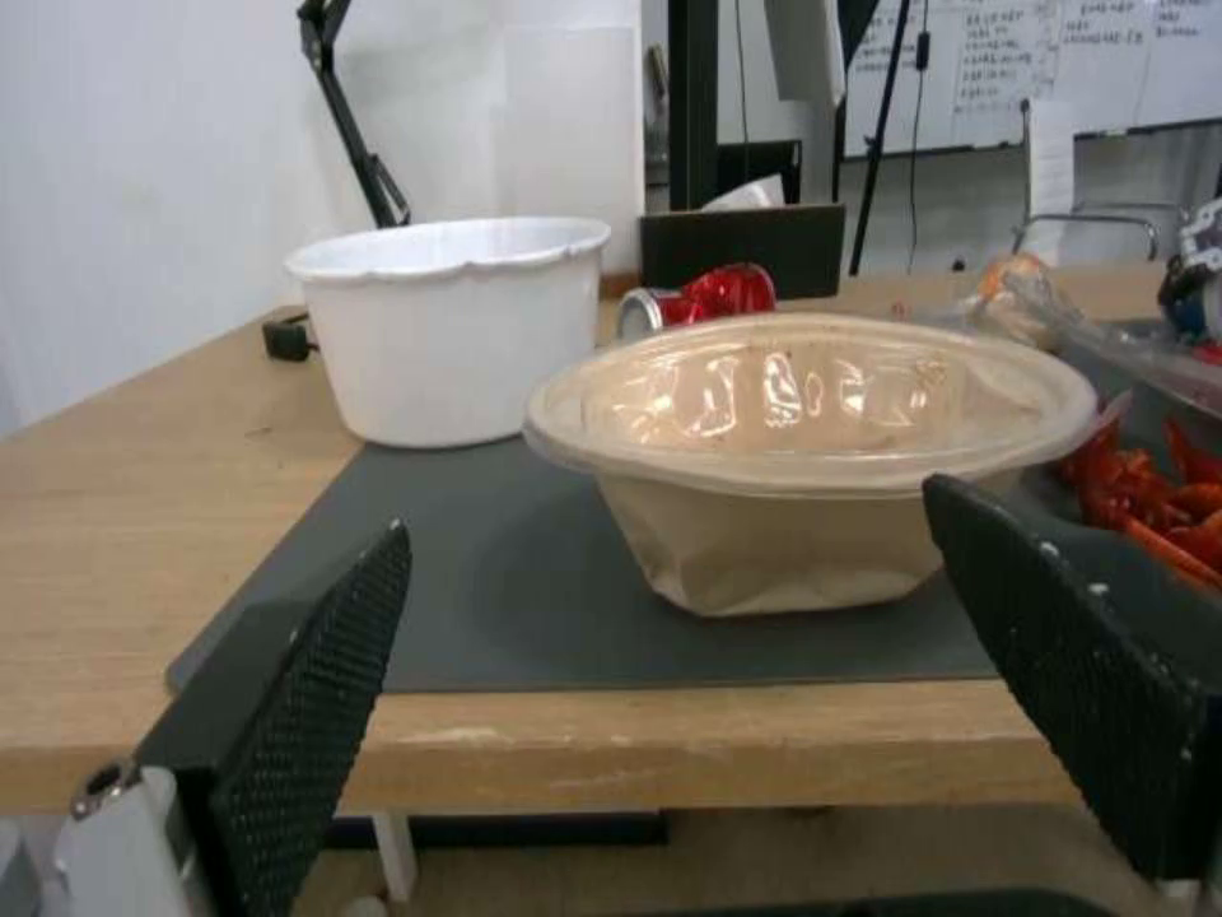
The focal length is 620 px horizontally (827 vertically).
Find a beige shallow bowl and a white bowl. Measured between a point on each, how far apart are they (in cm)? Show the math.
Beige shallow bowl: at (714, 494), depth ≈ 20.0 cm
White bowl: at (443, 320), depth ≈ 36.5 cm
Difference in the image plane ≈ 15.0 cm
Depth difference = 36.5 − 20.0 = 16.5 cm
Distance = √(difference in the image plane² + depth difference²) = √(15.0² + 16.5²) = 22.3 cm
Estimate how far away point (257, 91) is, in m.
0.751
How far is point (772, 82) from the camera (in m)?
2.578
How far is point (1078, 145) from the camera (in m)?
2.525
